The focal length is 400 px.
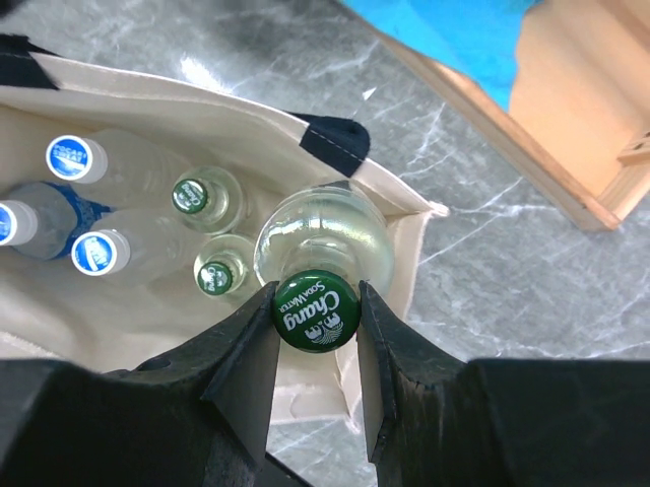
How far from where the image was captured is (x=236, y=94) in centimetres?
46.8

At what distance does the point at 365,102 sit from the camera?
0.479 meters

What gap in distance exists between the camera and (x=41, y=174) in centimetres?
31.5

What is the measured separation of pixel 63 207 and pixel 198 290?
158mm

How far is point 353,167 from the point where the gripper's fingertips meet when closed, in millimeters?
111

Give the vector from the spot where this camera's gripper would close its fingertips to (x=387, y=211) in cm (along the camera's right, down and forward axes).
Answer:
(4.3, -3.9, 12.6)

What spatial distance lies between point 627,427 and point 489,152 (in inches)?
19.93

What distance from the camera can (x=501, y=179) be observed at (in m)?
0.497

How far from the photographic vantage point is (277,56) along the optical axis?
18.43 inches

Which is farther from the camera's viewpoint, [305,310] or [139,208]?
[139,208]

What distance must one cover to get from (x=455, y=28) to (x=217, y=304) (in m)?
0.419

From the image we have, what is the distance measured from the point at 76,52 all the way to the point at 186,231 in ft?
0.903

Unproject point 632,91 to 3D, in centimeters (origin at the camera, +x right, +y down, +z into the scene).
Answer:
(37.6, -18.8, 49.6)

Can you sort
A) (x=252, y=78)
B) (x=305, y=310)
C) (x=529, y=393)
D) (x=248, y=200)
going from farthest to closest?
(x=252, y=78), (x=248, y=200), (x=305, y=310), (x=529, y=393)

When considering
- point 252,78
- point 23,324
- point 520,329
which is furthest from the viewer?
point 520,329

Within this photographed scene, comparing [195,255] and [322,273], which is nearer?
[322,273]

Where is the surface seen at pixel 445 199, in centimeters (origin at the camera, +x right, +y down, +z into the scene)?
(13.9, -5.2, 49.3)

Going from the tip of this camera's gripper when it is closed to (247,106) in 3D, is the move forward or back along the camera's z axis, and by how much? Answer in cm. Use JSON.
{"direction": "forward", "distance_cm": 8.5}

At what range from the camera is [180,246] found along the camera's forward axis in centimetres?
35.8

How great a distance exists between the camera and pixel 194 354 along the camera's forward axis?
3.14 inches

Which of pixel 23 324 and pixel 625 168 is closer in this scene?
pixel 23 324

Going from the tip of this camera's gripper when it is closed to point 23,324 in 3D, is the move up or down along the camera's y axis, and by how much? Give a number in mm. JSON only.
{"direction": "down", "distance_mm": 36}

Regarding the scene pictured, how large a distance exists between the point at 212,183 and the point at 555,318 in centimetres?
45.2

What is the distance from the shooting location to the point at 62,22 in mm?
448

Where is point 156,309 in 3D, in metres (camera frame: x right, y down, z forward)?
(-0.168, 0.066, 0.378)

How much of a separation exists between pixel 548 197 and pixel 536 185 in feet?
0.075

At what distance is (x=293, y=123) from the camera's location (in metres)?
0.230
